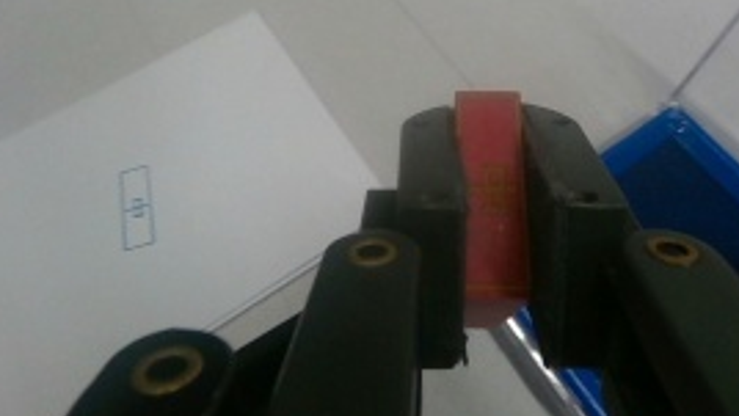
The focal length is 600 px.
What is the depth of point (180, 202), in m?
0.198
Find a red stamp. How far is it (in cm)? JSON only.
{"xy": [489, 194], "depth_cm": 9.4}
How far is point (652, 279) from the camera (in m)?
0.066
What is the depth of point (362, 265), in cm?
6.9
